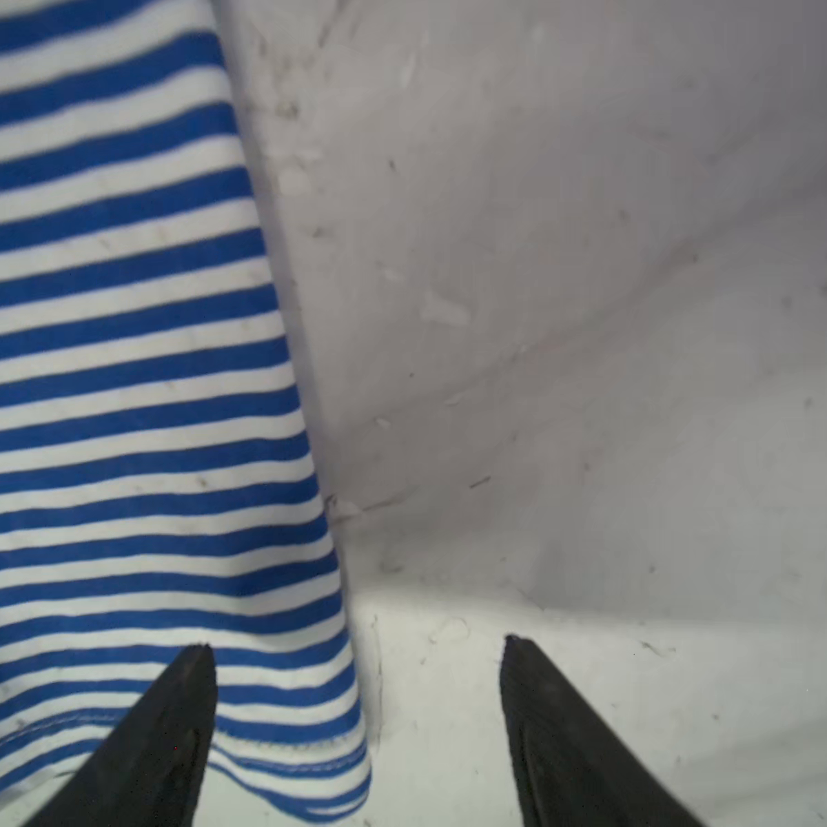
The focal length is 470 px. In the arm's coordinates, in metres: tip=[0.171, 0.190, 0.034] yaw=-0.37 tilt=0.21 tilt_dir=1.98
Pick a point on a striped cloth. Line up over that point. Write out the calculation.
Striped cloth: at (10, 497)
Where the gripper would land: (361, 593)
Offset right in the image ~ -0.078 m
Offset up in the image ~ 0.026 m
Image right, in the arm's axes = (cos(yaw), sin(yaw)) = (cos(-0.37), sin(-0.37)) = (0.932, -0.362)
Image up, in the arm's axes = (-sin(yaw), cos(yaw)) = (0.362, 0.932)
Move = offset right * image right + offset up * image up = -0.078 * (0.932, -0.362) + 0.026 * (0.362, 0.932) = (-0.063, 0.052) m
Goal = tip + move = (0.171, 0.190) + (-0.063, 0.052) = (0.108, 0.242) m
Length of the move = sqrt((-0.063)**2 + 0.052**2) = 0.082 m
Already lined up (within 0.02 m)? 0.082 >= 0.02, so no
